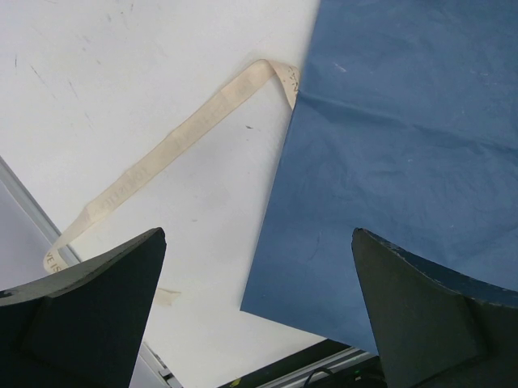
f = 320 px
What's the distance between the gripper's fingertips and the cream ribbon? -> ~21.9 cm
